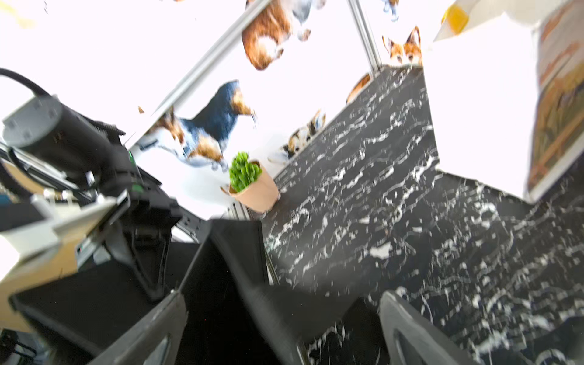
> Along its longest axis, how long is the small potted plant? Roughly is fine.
~178 millimeters
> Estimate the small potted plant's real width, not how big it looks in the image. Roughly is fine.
~121 millimeters
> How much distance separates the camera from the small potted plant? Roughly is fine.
~604 millimeters
